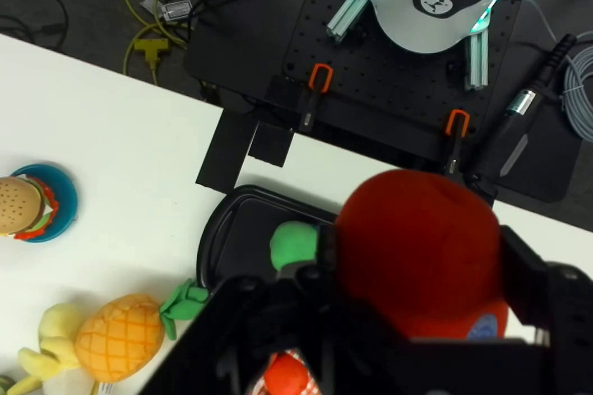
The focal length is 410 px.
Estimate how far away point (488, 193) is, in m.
0.601
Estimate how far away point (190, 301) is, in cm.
50.3
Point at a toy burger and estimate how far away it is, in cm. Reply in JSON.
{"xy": [7, 206], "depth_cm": 47.0}
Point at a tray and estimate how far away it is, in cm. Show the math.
Pixel: (242, 238)
Endpoints: (198, 285), (289, 198)
Span in pixels = sqrt((289 - 198)^2 + (285 - 198)^2) = 126 px
Physical span: about 15.6 cm
Distance from the camera = focal length * physical span / span in pixels = 410 * 15.6 / 126 = 50.8 cm
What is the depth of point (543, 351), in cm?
8.8
